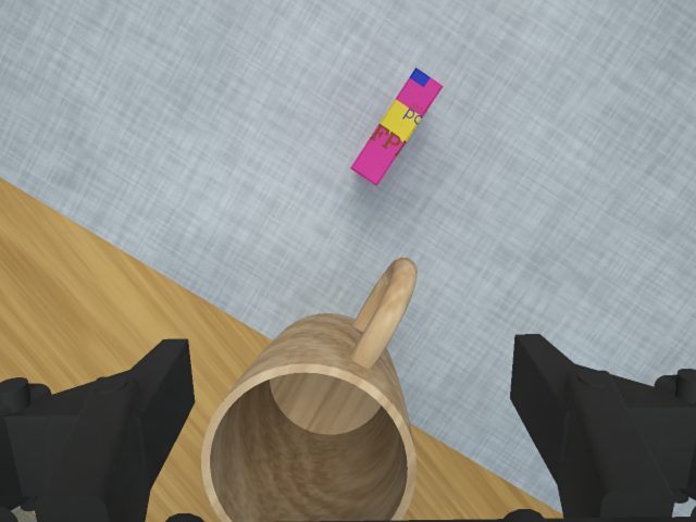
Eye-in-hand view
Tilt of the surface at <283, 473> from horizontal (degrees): 87
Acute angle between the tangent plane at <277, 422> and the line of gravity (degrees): 5
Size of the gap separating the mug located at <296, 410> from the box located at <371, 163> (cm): 3
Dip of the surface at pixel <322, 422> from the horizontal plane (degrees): 0
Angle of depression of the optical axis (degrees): 81
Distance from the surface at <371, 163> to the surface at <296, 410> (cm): 14
